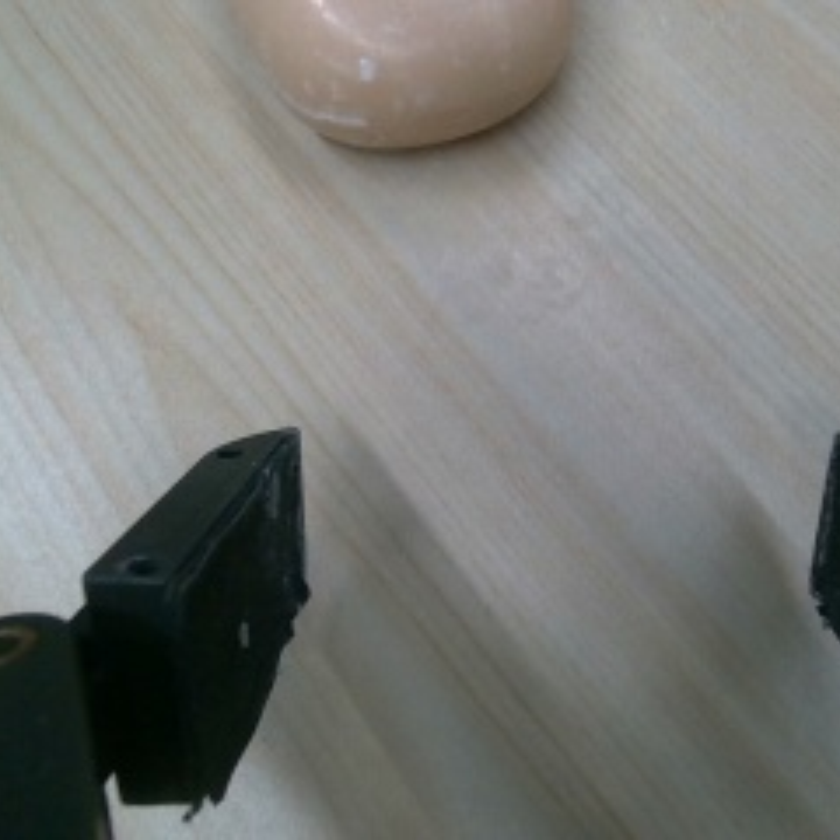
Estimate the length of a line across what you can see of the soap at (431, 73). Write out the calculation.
Real span ≈ 4.5 cm
Opposite edges: (267, 73), (558, 73)
Apparent span = 558 - 267 = 291 px
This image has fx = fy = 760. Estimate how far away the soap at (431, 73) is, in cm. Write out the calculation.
Depth = focal length · real span / apparent span = 760 · 4.5 / 291 = 11.8 cm
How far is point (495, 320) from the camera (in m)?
0.124
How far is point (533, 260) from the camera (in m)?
0.126
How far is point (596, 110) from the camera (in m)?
0.134
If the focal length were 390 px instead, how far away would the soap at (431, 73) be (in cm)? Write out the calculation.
Depth = focal length · real span / apparent span = 390 · 4.5 / 291 = 6.0 cm
